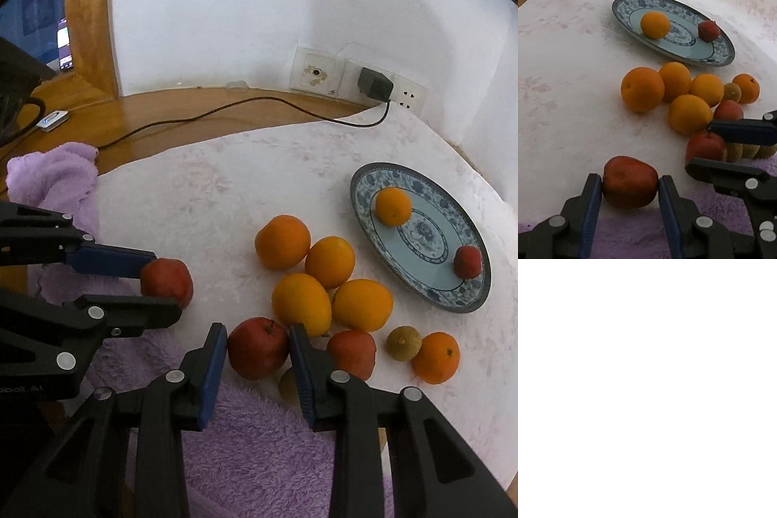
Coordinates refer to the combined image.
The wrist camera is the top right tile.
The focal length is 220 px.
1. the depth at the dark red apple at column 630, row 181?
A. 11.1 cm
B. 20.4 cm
A
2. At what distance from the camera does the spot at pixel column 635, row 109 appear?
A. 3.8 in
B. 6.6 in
B
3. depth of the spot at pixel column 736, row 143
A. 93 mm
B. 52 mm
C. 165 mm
C
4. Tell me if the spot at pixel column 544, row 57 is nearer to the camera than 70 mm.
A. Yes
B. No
B
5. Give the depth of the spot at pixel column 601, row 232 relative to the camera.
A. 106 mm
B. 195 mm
A
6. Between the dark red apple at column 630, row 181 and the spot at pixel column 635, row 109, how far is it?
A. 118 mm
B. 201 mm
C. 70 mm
C
